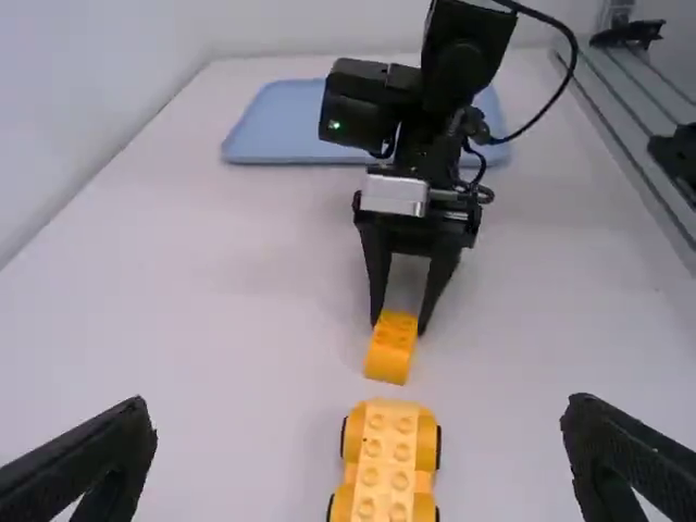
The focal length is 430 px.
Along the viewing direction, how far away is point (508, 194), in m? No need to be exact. 0.48 metres
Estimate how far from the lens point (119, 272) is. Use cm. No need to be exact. 42 centimetres
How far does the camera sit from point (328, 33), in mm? 828 millimetres
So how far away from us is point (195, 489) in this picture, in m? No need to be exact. 0.27 metres
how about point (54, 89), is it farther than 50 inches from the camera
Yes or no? no
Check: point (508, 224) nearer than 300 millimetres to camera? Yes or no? no
